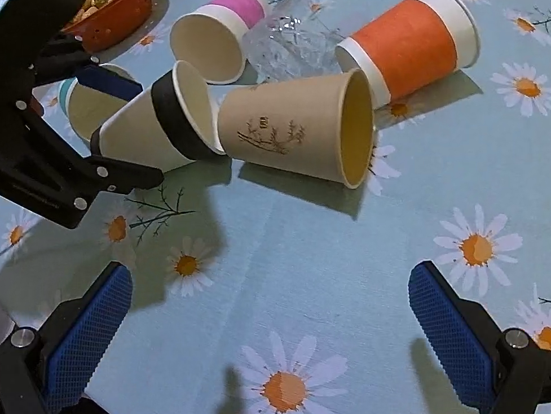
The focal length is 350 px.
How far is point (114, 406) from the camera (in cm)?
17.3
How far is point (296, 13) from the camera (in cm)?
24.1
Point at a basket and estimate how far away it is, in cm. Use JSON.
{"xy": [129, 11], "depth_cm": 41.6}
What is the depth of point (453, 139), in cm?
21.6
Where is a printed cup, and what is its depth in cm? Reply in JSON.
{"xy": [311, 126], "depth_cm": 18.2}
